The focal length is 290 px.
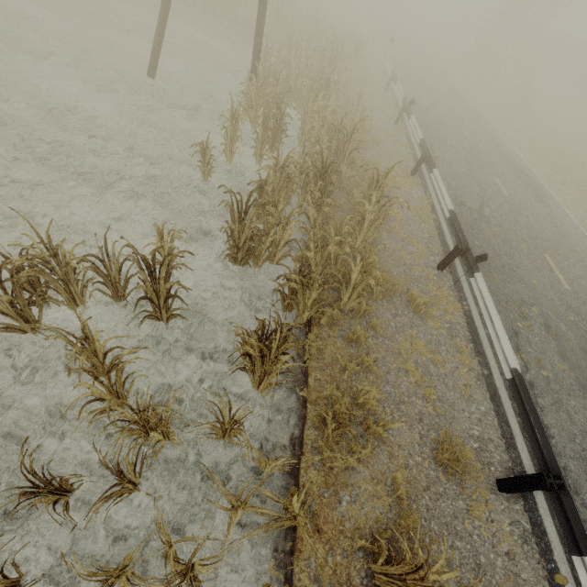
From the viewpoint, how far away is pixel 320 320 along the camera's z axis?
5.99 m

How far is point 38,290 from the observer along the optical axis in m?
4.16

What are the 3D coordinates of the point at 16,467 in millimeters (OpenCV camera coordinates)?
(-3499, 2192, 3701)

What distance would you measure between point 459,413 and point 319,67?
45.0ft

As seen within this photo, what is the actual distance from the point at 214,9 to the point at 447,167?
19.3m

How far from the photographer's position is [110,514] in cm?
366

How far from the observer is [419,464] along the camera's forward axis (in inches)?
182

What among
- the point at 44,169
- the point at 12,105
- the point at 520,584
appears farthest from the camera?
the point at 12,105

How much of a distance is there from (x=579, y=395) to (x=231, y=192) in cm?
815

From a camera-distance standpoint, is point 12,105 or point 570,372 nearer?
point 570,372

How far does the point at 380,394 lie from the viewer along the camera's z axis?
516 centimetres

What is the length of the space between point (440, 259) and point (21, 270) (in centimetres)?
903

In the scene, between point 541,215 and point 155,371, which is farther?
point 541,215

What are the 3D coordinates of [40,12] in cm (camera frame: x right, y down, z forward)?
(-1039, -1155, 1206)

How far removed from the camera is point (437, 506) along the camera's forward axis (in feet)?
14.2

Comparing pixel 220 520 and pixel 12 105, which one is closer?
pixel 220 520

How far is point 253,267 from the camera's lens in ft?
21.3

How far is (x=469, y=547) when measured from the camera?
13.5ft

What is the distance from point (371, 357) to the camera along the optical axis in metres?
5.41

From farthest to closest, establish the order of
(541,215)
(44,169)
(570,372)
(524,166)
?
1. (524,166)
2. (541,215)
3. (44,169)
4. (570,372)

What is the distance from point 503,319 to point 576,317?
261 cm

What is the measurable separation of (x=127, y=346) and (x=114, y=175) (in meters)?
4.86

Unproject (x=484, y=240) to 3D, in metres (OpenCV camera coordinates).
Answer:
(5.98, -1.65, 9.18)
